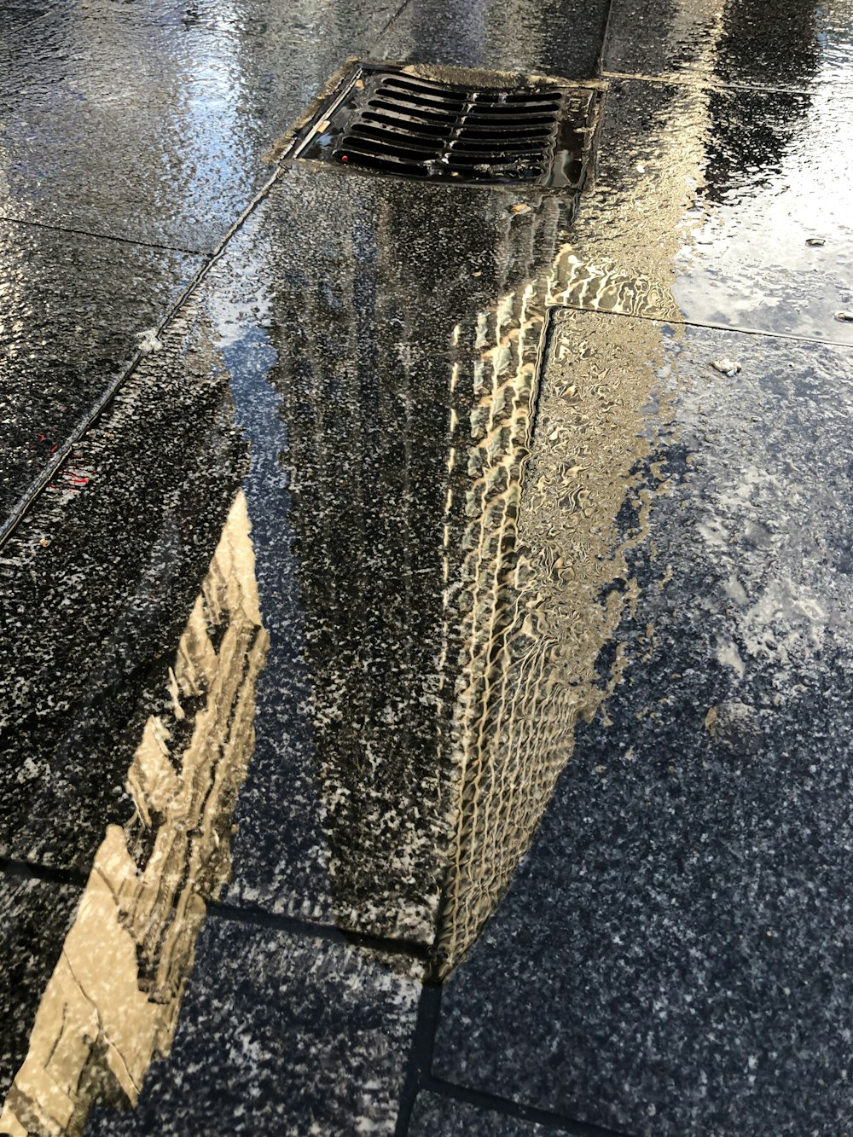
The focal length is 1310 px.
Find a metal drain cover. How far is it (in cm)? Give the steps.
Pixel: (457, 127)
Opposite edges: (316, 123), (589, 134)
Size in pixels = √((589 - 316)² + (134 - 123)²) = 273 px
Real size ≈ 43.0 cm
Depth = focal length · real size / size in pixels = 1310 · 43.0 / 273 = 206.3 cm
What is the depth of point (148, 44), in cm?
230.3
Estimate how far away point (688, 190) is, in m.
1.875
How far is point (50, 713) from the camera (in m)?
1.125
